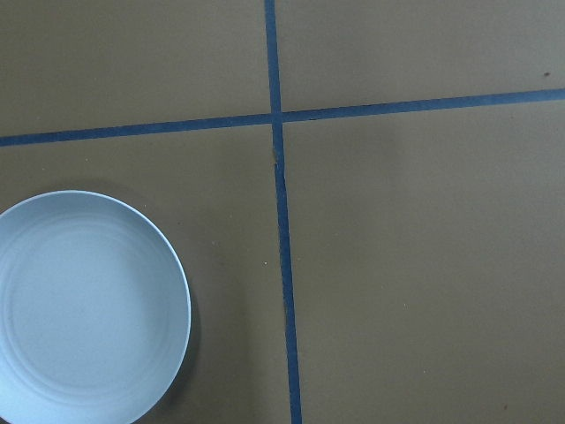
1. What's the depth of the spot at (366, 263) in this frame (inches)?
About 15.7 in
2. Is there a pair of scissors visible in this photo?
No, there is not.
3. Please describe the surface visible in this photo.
The surface is made up of brownish-grey tiles separated by dark blue lines.
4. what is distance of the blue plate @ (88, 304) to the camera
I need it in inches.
About 15.9 in
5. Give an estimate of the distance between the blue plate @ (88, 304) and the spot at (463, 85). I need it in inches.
About 16.9 in
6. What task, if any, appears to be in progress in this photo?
No task is clearly under way, as the only item in view is a plain round dish lying still.
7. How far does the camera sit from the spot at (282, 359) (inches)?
About 15.6 in
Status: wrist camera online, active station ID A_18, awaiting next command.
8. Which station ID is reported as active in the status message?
The active station ID is A_18.
